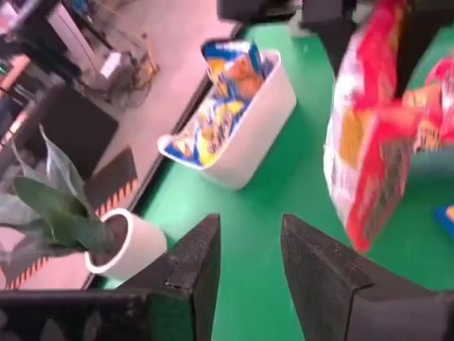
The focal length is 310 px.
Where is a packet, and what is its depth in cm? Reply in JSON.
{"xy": [373, 126], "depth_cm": 15.1}
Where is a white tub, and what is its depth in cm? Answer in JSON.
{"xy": [244, 150], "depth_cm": 41.2}
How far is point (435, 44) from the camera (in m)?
0.384
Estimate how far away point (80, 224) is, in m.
0.369
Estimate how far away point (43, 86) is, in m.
2.670
